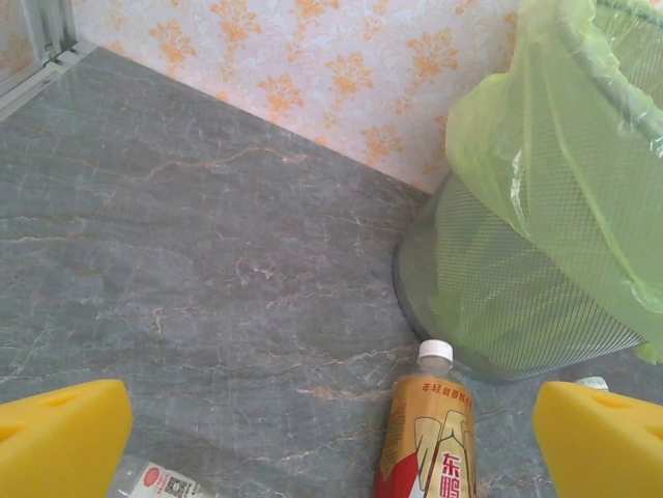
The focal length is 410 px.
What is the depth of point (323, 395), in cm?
35.5
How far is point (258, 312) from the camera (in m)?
0.378
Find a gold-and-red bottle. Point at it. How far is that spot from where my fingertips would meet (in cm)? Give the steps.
Where the fingertips would meet: at (331, 401), depth ≈ 9.4 cm
Gold-and-red bottle: at (427, 462), depth ≈ 29.1 cm
Ahead = object depth - fingertip depth = 29.1 - 9.4 = 19.7 cm
Right of the fingertips ≈ 7.1 cm
Down from the fingertips ≈ 11.8 cm
Distance = sqrt(ahead^2 + right^2 + down^2) = sqrt(19.7^2 + 7.1^2 + 11.8^2) = 24.0 cm
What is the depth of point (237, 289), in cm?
38.3
